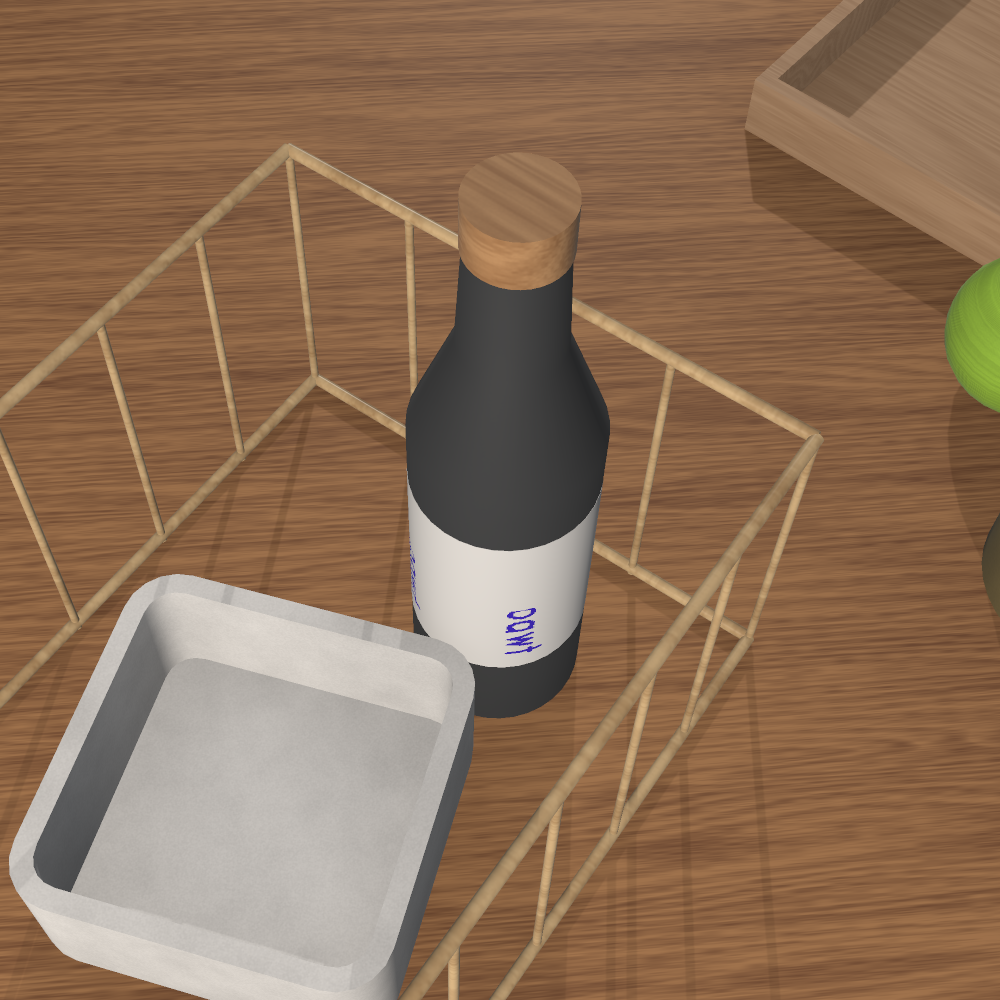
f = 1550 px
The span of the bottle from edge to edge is 5.8 cm.
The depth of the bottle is 42.3 cm.
